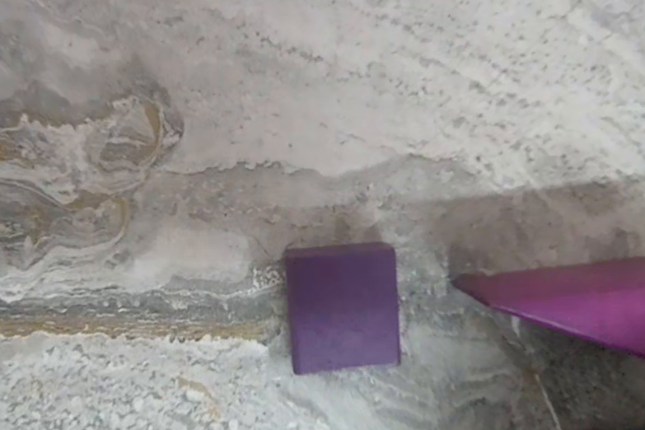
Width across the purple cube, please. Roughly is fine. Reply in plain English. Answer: Edge to edge, the purple cube spans 0.03 metres.
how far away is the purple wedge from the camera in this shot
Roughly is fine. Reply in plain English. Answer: Seen from the camera, the purple wedge lies at a depth of 0.13 metres.
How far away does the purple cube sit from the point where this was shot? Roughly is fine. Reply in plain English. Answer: In camera coordinates, the purple cube has a depth of 0.14 metres.
